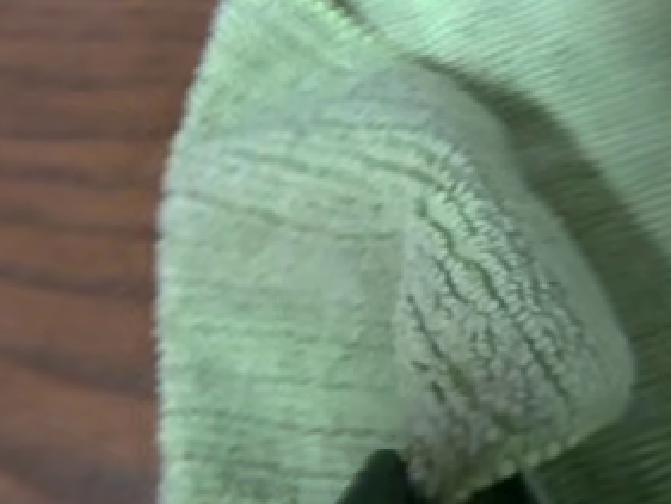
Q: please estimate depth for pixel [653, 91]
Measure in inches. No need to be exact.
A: Depth: 5 in.
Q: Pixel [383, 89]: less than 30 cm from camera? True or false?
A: true
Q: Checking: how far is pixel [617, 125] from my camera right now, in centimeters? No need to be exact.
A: I'd say 13 cm.
